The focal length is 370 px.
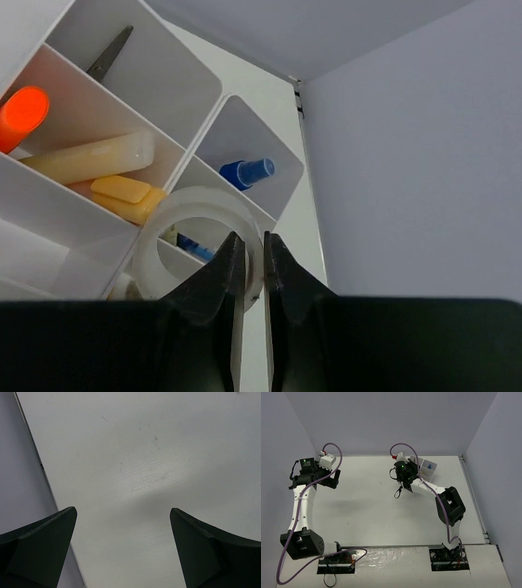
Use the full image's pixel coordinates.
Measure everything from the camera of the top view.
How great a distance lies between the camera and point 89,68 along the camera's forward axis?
8.98 inches

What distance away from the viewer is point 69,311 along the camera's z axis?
0.03 m

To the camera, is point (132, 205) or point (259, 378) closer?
point (132, 205)

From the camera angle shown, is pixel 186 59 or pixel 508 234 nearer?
pixel 186 59

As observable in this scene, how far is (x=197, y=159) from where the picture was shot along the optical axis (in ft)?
0.75

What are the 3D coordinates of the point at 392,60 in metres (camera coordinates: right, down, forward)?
(0.201, -0.208, 0.558)

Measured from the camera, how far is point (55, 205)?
201mm

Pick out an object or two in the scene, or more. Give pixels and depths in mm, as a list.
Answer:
- yellow bar [93,158]: 207 mm
- orange-capped marker [13,119]: 157 mm
- small yellow block [124,191]: 200 mm
- thin grey stick [109,52]: 219 mm
- white four-compartment tray [158,74]: 235 mm
- blue-capped bottle [247,172]: 259 mm

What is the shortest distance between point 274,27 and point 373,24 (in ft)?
0.47

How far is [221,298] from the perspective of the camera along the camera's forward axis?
0.08 metres

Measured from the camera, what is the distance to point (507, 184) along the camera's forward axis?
45.9 centimetres

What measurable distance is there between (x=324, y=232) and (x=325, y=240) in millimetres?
14

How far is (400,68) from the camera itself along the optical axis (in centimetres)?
54.9

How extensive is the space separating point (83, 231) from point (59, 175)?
0.04m

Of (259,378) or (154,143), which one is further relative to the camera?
(259,378)

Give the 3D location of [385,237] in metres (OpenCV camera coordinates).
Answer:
(0.185, 0.061, 0.550)

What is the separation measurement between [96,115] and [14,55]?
0.401ft

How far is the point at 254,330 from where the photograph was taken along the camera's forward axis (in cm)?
39.5
